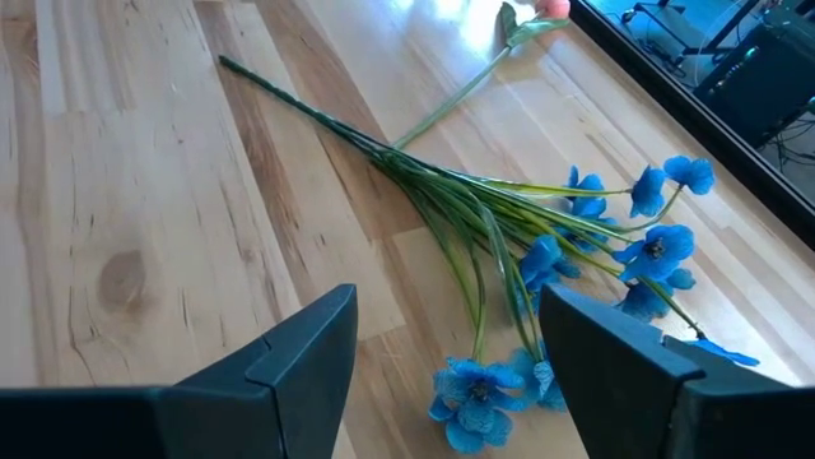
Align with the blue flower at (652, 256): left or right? Right
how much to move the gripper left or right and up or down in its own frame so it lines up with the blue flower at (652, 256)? 98 mm right and 22 mm down
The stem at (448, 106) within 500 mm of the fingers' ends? Yes
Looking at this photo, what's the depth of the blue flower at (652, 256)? About 189 mm
